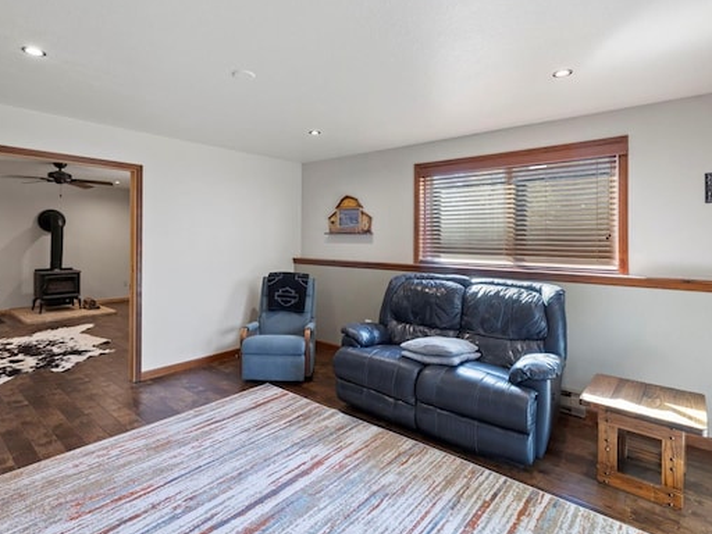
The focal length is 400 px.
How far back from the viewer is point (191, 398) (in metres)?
3.54

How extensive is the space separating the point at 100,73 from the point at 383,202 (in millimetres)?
2951

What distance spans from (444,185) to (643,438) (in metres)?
2.69

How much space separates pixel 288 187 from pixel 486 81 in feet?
10.7

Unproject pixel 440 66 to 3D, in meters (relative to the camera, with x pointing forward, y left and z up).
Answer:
(2.39, -0.51, 1.21)

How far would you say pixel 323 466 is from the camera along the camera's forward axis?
2445 mm

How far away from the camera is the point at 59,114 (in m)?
3.30

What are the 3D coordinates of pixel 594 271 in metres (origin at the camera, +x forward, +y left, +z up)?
(3.35, -1.97, -0.04)

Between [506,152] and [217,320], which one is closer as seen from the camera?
[506,152]

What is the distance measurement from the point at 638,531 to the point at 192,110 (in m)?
3.89

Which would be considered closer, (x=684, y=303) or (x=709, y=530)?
(x=709, y=530)

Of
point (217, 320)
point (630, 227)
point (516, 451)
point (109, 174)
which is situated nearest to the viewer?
point (516, 451)

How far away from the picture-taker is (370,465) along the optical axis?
8.13 feet

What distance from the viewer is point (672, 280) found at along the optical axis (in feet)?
9.64

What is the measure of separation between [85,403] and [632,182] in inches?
190

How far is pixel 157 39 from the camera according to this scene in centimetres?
205

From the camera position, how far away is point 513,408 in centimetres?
246

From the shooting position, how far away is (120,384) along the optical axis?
3.85m

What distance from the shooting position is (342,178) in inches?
197

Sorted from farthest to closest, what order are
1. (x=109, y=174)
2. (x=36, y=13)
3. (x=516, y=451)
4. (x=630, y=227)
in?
(x=109, y=174) → (x=630, y=227) → (x=516, y=451) → (x=36, y=13)

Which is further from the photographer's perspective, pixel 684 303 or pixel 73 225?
pixel 73 225

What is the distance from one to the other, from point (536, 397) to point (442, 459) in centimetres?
71

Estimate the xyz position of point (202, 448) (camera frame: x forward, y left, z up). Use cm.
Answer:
(263, 101, -119)
